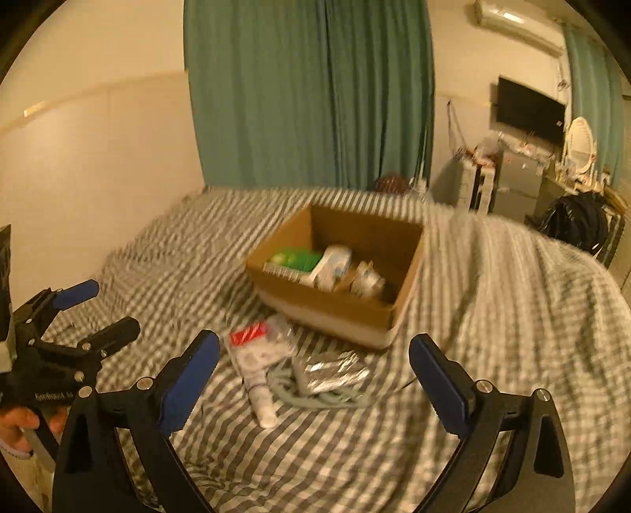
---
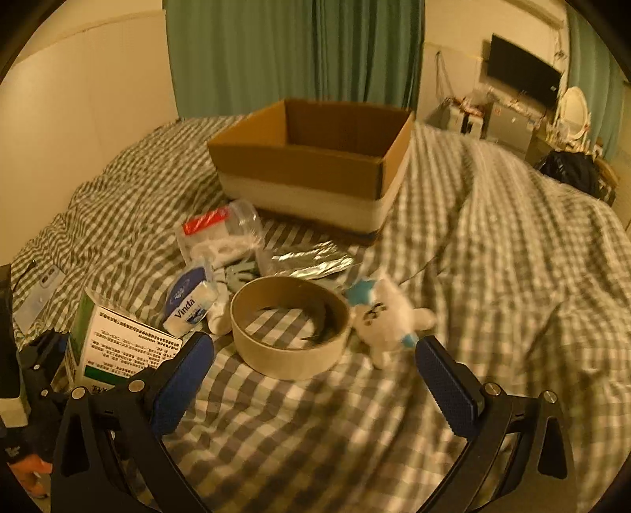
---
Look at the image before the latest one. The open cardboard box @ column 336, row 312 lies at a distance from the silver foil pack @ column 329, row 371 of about 7.6 centimetres.
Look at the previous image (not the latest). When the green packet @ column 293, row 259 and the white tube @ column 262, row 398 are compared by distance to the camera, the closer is the white tube.
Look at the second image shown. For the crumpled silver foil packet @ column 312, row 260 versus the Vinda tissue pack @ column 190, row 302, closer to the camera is the Vinda tissue pack.
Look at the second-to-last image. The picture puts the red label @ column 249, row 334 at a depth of 29.1 centimetres.
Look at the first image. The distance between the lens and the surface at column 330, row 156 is 209.8 centimetres.
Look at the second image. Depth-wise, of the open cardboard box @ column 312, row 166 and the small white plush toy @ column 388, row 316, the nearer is the small white plush toy.
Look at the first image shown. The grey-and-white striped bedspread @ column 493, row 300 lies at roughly 32.1 centimetres from the camera.
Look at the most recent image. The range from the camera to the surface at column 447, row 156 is 38.4 centimetres.
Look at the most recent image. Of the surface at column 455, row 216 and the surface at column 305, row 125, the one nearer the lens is the surface at column 455, row 216.
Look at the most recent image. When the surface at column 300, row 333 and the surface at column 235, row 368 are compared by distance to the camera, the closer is the surface at column 235, row 368.
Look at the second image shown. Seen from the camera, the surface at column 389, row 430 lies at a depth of 11.8 centimetres.
